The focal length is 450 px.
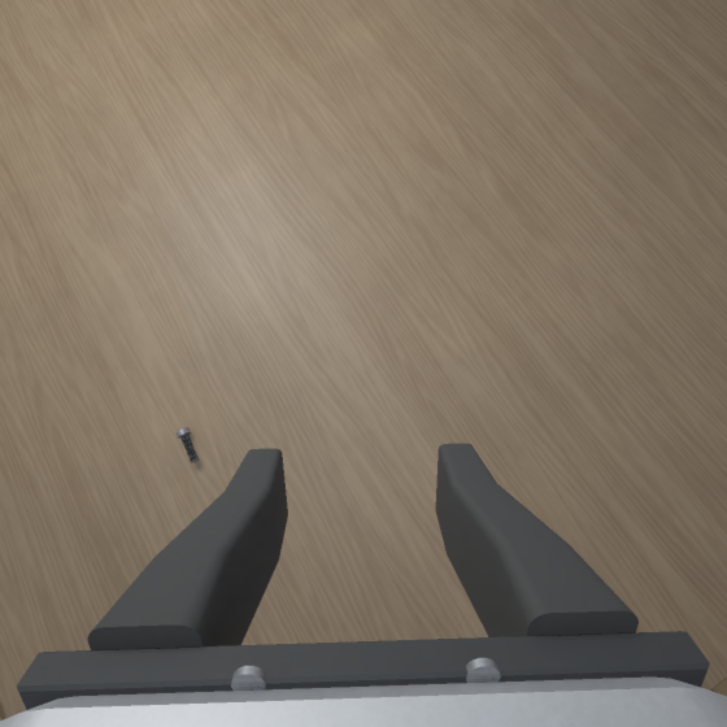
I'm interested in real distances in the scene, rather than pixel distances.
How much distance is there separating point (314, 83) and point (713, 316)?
14.11 inches

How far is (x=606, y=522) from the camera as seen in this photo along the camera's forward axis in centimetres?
28.9

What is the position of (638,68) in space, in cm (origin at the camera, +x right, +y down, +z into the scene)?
(22.6, -24.3, 37.3)

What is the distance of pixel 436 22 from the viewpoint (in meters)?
0.395

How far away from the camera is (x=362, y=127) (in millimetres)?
371

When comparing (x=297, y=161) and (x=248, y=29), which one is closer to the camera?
(x=297, y=161)

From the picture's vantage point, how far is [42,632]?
0.949 feet

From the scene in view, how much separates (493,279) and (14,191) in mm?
392

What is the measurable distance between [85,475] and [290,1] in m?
0.433

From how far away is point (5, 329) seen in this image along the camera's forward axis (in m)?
0.342

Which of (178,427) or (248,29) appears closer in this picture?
(178,427)

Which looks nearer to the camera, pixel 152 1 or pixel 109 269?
pixel 109 269

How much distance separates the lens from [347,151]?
14.44 inches

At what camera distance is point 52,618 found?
0.291 meters

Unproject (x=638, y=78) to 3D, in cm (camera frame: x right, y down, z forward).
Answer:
(22.4, -23.3, 37.0)

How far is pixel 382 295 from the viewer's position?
335mm

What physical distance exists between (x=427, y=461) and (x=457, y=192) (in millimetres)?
206
